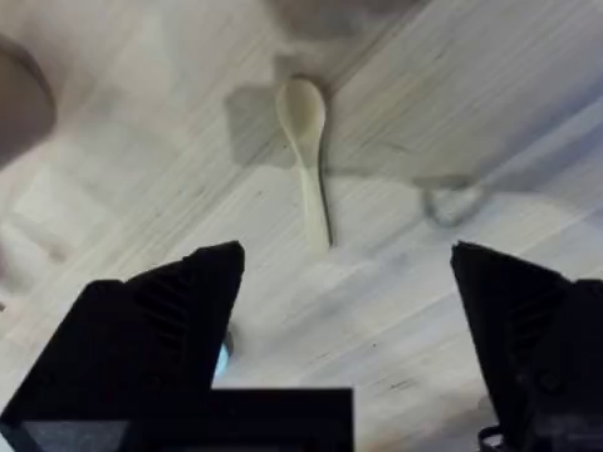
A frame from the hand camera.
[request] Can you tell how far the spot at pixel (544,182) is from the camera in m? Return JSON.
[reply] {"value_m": 0.234}
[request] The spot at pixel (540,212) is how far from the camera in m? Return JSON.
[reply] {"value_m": 0.245}
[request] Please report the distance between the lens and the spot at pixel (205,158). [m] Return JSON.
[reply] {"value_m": 0.267}
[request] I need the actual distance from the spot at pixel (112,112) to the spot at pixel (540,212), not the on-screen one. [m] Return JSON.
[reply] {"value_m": 0.243}
